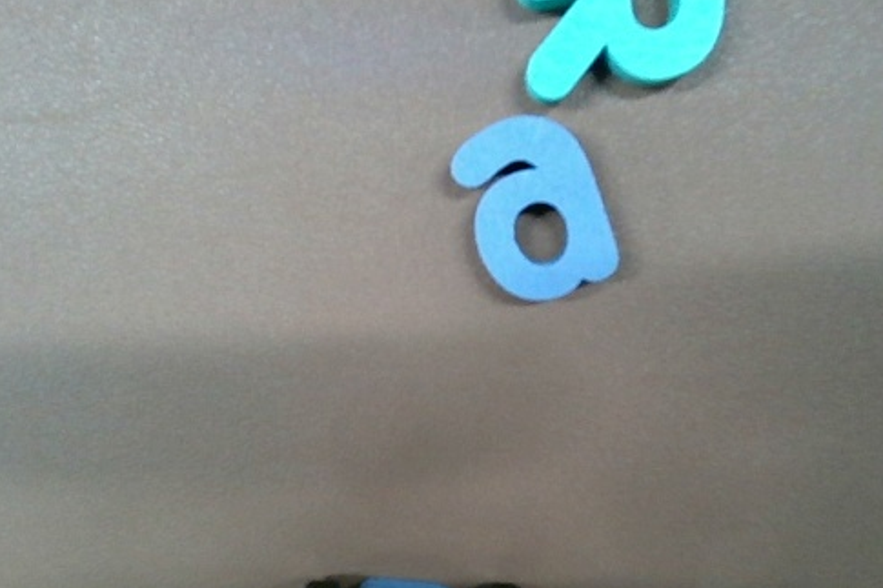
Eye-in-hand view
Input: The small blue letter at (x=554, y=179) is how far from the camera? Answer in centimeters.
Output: 12.5
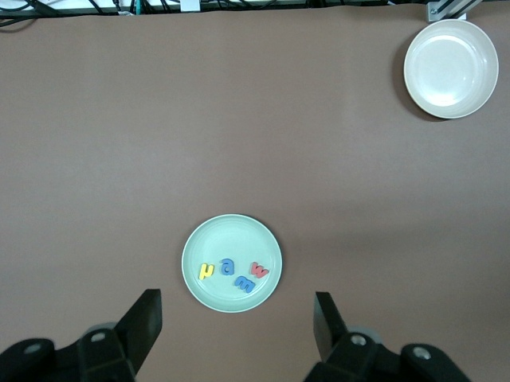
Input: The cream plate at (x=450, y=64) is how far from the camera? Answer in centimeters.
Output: 64.3
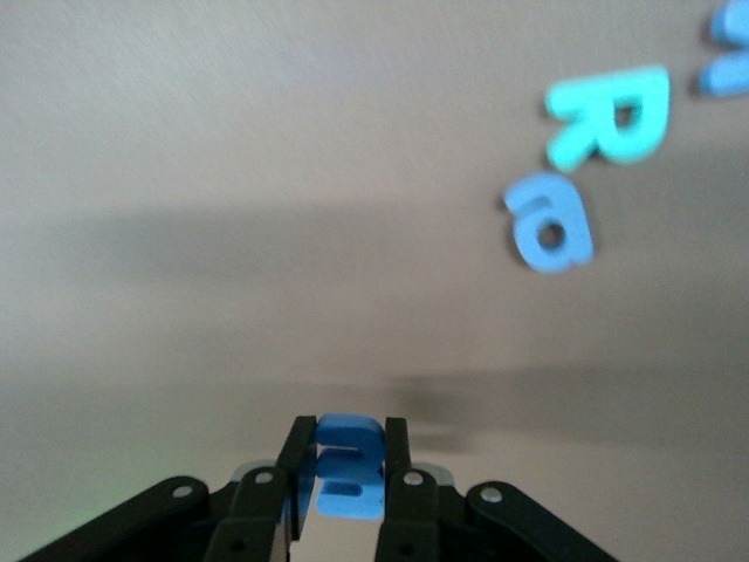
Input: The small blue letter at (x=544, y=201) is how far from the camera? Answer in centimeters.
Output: 15.2
